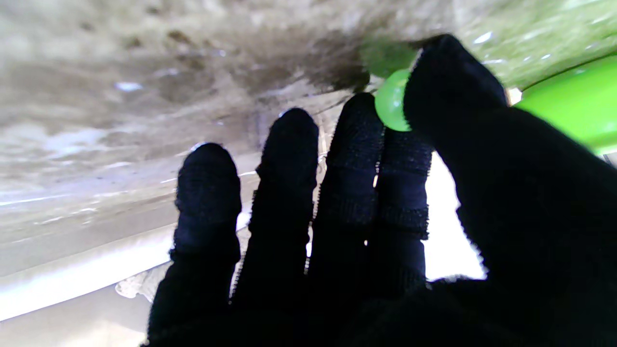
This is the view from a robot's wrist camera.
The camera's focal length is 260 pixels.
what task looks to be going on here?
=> handling a small round green item
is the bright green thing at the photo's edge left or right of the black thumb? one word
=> right
Out of the green candy at column 390, row 100 and point column 558, row 234, which one is the farther away?
=> green candy at column 390, row 100
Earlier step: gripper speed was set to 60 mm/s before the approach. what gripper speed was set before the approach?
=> 60 mm/s
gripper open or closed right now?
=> The thumb and nearest finger are closed on something small, while the other fingers are extended.
